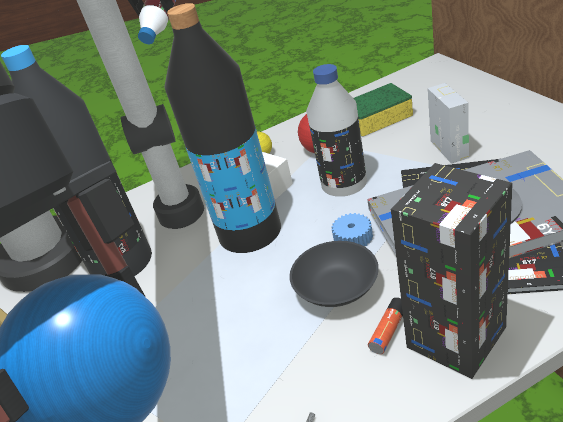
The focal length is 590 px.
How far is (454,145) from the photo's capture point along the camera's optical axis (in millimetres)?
813

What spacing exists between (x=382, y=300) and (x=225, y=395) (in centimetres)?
20.1

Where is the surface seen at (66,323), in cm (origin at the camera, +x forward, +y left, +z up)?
(20.2, 7.4, -3.9)

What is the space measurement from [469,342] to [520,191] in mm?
262

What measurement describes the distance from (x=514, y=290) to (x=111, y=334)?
52.5 cm

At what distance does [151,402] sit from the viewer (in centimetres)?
21.9

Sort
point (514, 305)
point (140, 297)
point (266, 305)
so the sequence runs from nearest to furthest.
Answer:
point (140, 297) → point (514, 305) → point (266, 305)

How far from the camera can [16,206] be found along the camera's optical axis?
19.1 cm

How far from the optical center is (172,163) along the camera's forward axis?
0.798m

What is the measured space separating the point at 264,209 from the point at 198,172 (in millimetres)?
98

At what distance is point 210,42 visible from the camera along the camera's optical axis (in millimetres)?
631

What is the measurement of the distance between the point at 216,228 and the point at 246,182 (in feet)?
0.305

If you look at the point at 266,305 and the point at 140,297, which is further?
the point at 266,305

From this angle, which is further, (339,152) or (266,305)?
(339,152)

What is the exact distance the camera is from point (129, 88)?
2.334 feet

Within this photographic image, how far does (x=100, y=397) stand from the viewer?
200mm

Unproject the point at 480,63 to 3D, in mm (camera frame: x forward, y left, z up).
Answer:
(1016, -344, 255)

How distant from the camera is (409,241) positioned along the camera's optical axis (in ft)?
1.643

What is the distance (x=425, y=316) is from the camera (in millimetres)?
549

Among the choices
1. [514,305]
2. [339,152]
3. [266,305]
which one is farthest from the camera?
[339,152]

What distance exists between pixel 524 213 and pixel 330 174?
0.252 meters

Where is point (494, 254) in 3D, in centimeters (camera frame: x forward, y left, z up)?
(50.5, -18.2, -3.7)
